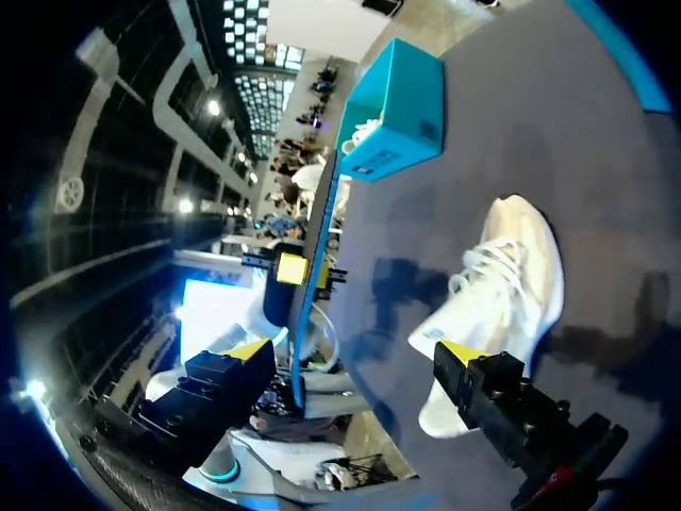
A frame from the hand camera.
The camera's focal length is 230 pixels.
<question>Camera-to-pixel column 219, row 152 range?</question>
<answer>Its depth is about 5.97 meters.</answer>
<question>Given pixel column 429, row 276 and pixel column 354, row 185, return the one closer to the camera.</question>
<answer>It's pixel column 429, row 276.</answer>
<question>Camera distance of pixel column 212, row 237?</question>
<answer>I'd say 6.09 meters.</answer>
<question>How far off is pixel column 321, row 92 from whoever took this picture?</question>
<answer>5.37 meters.</answer>
